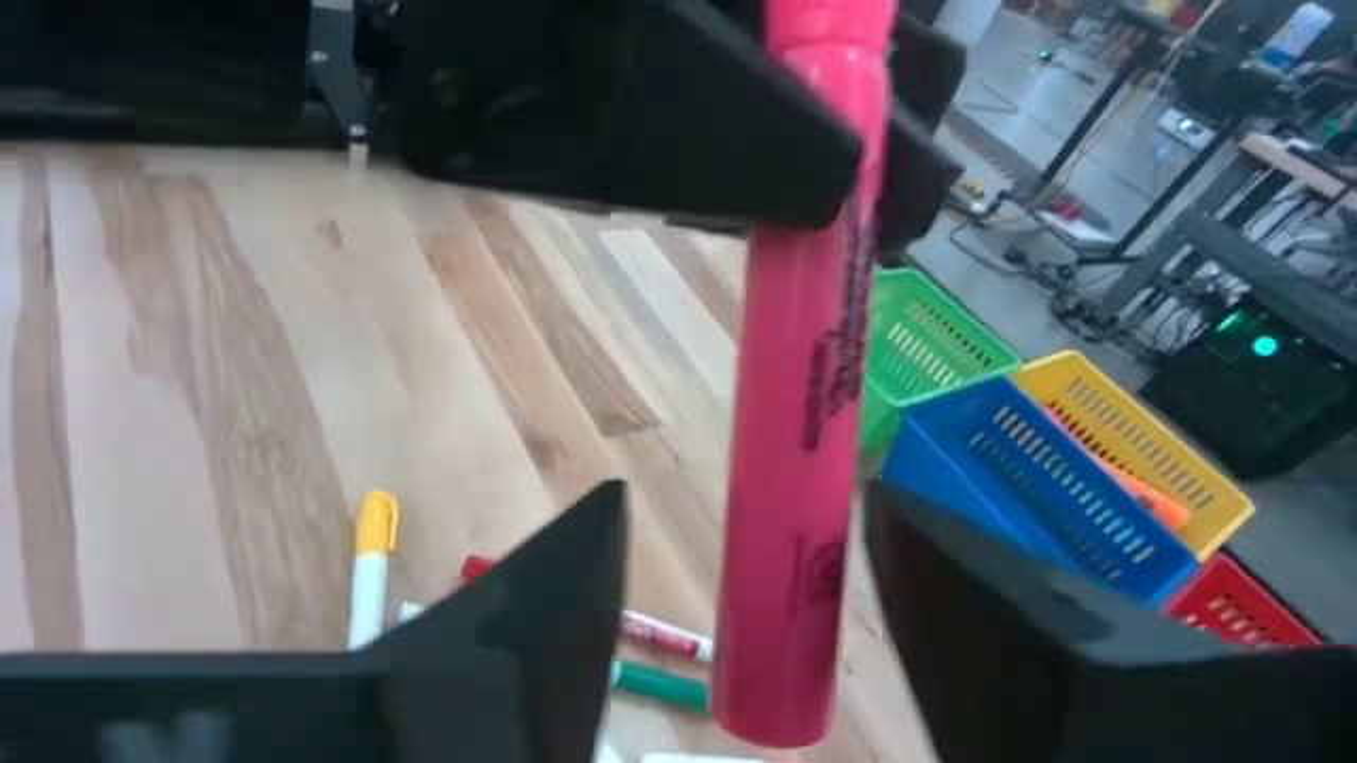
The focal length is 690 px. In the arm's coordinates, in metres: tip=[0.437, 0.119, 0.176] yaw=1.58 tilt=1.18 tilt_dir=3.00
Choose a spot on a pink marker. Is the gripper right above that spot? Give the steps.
Pink marker: pixel (802, 363)
Spot straight below the gripper: (748, 503)
Gap right in the picture ≈ -0.007 m, ignoring height (the point only appears right of the landing spot because of the viewpoint)
Gap up in the picture ≈ -0.001 m
Picture right, in the arm's axes = (cos(yaw), sin(yaw)) = (cos(1.58), sin(1.58)) = (-0.009, 1.000)
Picture up, in the arm's axes = (-sin(yaw), cos(yaw)) = (-1.000, -0.009)
Move = gap right · picture right + gap up · picture up = -0.007 · (-0.009, 1.000) + (-0.001) · (-1.000, -0.009) = (0.001, -0.007) m
New position = tip + move = (0.437, 0.119) + (0.001, -0.007) = (0.438, 0.112) m
Distance to move = √(0.001² + (-0.007)²) = 0.007 m
Lined up (within 0.02 m)? 0.007 < 0.02, so yes
